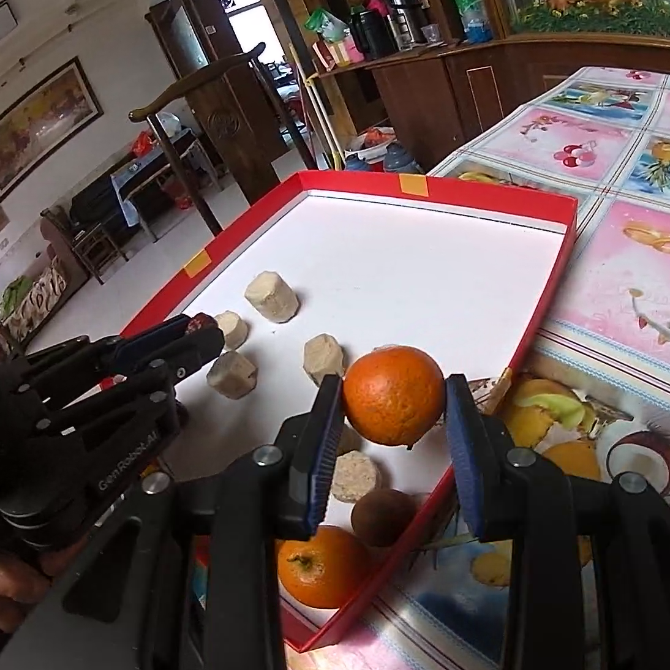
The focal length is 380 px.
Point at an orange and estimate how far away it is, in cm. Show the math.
Location: (394, 392)
Opposite edges: (343, 395), (444, 395)
Span in the image = 444 - 343 = 101 px
True span ≈ 3.1 cm
Distance = focal length × true span / span in the image = 380 × 3.1 / 101 = 11.7 cm
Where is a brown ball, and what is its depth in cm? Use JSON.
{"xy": [383, 514], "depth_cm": 12.0}
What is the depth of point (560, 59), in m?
1.038
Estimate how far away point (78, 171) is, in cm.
327.4
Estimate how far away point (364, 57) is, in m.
1.511
